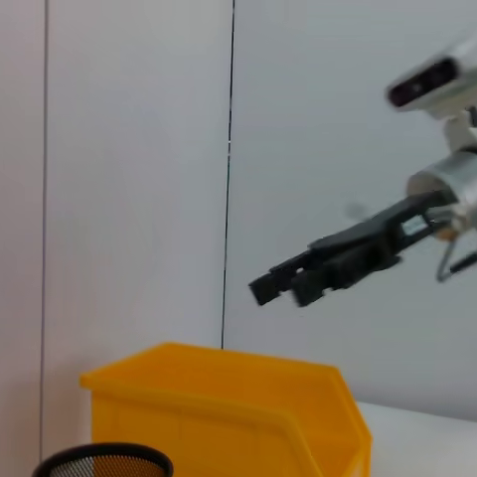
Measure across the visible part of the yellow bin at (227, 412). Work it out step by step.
Actual size: about 22.9 cm
Edge pixels: (92, 410), (358, 410)
Size in the image = 358 - 92 = 266 px
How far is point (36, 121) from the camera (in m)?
0.543
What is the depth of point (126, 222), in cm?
67.9
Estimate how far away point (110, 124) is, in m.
0.643
